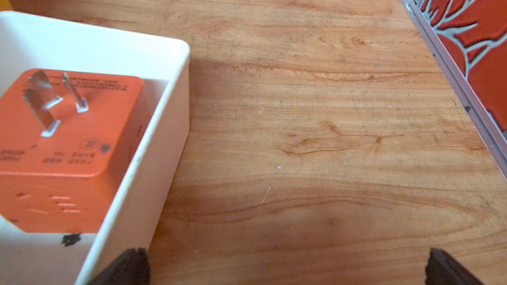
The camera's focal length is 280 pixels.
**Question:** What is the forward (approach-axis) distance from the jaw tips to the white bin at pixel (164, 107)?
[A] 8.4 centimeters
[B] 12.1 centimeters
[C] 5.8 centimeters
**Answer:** C

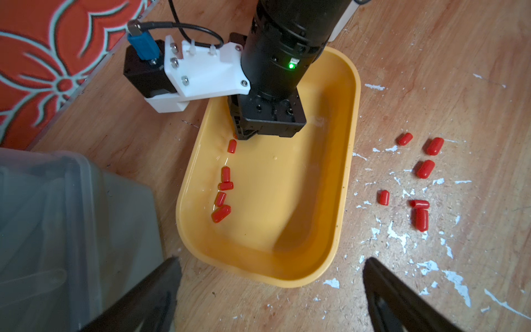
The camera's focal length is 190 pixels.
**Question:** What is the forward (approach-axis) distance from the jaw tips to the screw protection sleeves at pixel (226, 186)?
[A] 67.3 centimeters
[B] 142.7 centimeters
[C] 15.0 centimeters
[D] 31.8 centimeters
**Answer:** C

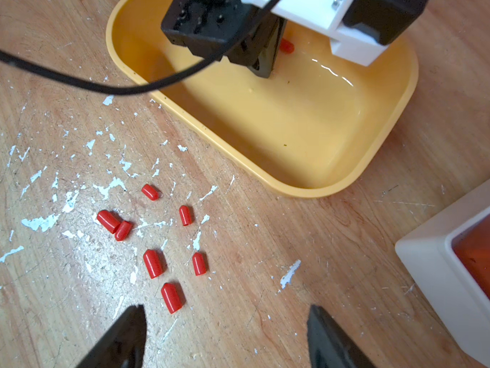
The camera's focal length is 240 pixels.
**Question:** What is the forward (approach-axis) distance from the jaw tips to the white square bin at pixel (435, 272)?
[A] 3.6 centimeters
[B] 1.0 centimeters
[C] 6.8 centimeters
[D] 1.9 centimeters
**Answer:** C

